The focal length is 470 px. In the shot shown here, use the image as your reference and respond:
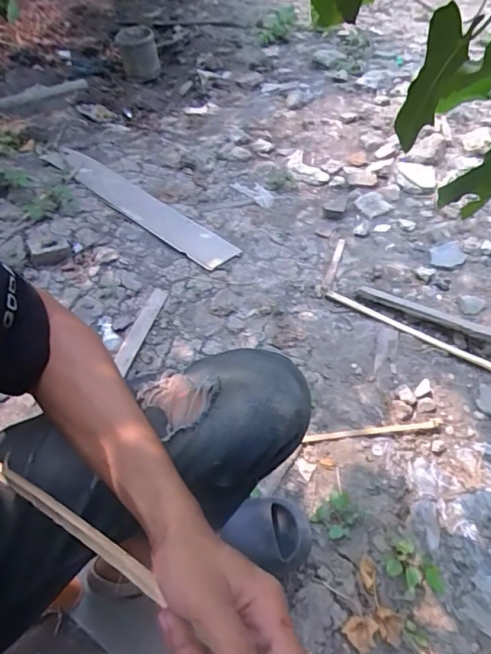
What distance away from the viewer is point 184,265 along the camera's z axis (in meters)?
1.243

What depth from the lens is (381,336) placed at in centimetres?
111.1

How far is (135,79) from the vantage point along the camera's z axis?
83.75 inches

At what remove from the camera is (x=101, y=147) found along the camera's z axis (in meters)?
1.651

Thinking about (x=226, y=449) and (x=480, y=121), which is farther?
(x=480, y=121)

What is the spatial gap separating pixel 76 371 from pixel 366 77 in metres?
1.844

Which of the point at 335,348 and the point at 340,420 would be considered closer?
the point at 340,420

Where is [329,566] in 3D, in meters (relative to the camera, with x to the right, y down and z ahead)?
(0.139, 0.395, 0.784)

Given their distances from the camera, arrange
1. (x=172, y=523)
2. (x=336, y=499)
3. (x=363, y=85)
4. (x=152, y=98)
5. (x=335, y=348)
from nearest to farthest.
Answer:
(x=172, y=523) → (x=336, y=499) → (x=335, y=348) → (x=363, y=85) → (x=152, y=98)

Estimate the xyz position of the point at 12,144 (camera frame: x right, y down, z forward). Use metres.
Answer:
(-0.820, -0.641, 1.668)

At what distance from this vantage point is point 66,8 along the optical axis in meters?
2.321

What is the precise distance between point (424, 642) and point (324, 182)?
3.964ft

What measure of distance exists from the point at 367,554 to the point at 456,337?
0.532 metres

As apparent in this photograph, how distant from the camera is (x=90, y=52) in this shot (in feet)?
7.088

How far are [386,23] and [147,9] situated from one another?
1.179m

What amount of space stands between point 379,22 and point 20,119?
175.2 centimetres

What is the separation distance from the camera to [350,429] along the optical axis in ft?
3.101

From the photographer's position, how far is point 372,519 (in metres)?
0.838

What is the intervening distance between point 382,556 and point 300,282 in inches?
26.12

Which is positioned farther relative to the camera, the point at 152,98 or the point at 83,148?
the point at 152,98

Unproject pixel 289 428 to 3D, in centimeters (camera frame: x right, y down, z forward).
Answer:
(4.0, 9.3, 43.5)

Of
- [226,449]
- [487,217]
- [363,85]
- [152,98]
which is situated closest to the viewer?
[226,449]

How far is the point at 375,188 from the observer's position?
1.437m
